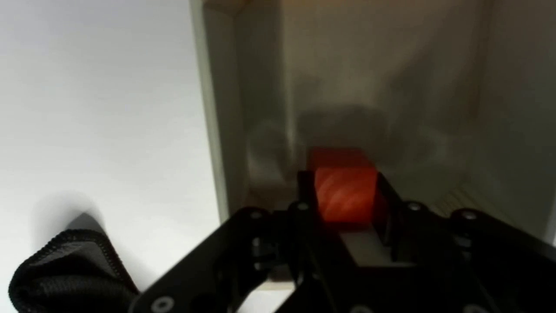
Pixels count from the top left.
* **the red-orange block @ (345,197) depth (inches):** 6.0
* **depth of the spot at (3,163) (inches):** 7.3
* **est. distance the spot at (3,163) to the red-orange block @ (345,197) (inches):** 7.7
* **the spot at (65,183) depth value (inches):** 7.5
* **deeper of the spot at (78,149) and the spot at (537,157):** spot at (78,149)
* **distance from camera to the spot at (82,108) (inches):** 6.8
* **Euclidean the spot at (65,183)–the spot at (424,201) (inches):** 8.4
